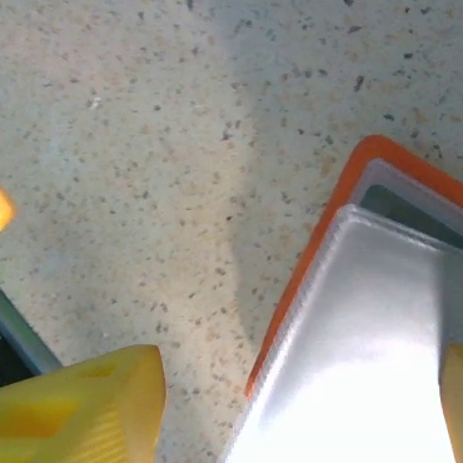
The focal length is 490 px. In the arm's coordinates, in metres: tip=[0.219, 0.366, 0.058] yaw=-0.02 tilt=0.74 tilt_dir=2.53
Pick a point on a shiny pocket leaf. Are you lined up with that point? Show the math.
Shiny pocket leaf: at (381, 344)
Spot straight below the gripper: (356, 337)
Error right in the picture ≈ 0.006 m
Error up in the picture ≈ -0.001 m
Picture right, in the arm's axes = (cos(yaw), sin(yaw)) = (cos(-0.02), sin(-0.02)) = (1.000, -0.020)
Picture up, in the arm's axes = (-sin(yaw), cos(yaw)) = (0.020, 1.000)
Move = error right · picture right + error up · picture up = 0.006 · (1.000, -0.020) + (-0.001) · (0.020, 1.000) = (0.006, -0.001) m
Goal = tip + move = (0.219, 0.366) + (0.006, -0.001) = (0.225, 0.365) m
Length of the move = √(0.006² + (-0.001)²) = 0.006 m
Lined up (within 0.02 m)? 0.006 < 0.02, so yes
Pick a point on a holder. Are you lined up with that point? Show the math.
Holder: at (406, 164)
Spot straight below the gripper: (356, 337)
Error right in the picture ≈ 0.001 m
Error up in the picture ≈ 0.038 m
Picture right, in the arm's axes = (cos(yaw), sin(yaw)) = (cos(-0.02), sin(-0.02)) = (1.000, -0.020)
Picture up, in the arm's axes = (-sin(yaw), cos(yaw)) = (0.020, 1.000)
Move = error right · picture right + error up · picture up = 0.001 · (1.000, -0.020) + 0.038 · (0.020, 1.000) = (0.002, 0.038) m
Goal = tip + move = (0.219, 0.366) + (0.002, 0.038) = (0.221, 0.404) m
Length of the move = √(0.002² + 0.038²) = 0.038 m
Lined up (within 0.02 m)? 0.038 ≥ 0.02, so no
